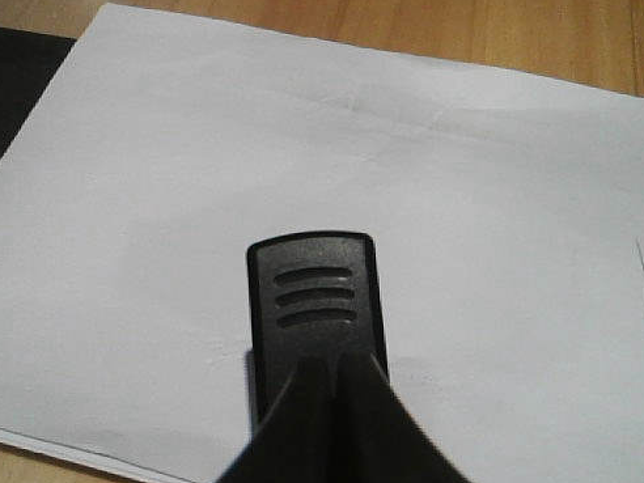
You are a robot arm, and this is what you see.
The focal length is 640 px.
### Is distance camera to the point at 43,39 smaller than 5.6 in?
no

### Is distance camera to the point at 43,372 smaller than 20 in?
yes

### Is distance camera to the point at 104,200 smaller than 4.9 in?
no

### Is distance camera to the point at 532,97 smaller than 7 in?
no

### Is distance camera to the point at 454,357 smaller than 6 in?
no

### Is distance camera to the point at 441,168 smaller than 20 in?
yes

